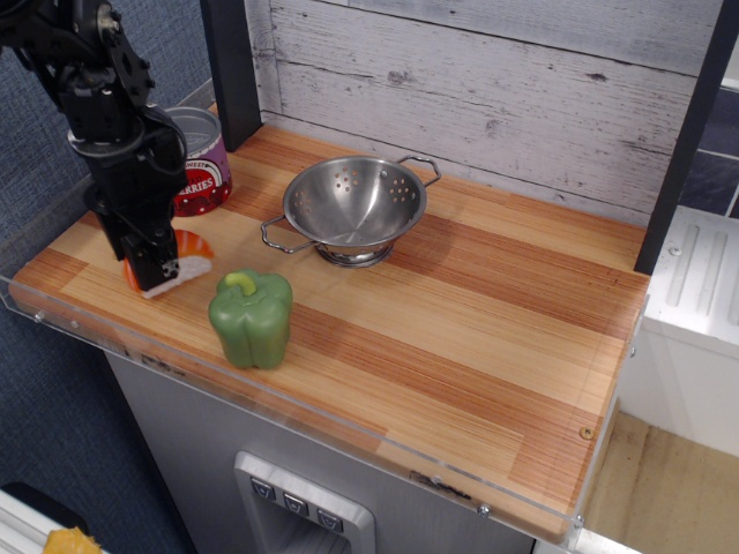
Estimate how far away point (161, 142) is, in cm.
40.2
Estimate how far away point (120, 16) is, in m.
0.349
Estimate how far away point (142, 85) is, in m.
0.386
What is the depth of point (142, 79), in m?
0.386
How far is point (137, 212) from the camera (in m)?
0.413
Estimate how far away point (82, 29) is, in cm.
31.6
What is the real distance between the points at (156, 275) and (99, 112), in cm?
11.9
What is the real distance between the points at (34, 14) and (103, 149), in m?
0.102
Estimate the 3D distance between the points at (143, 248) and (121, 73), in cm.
10.8
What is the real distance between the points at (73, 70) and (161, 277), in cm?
14.0
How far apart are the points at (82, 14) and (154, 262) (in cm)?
15.9
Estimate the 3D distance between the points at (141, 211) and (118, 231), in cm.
6.0
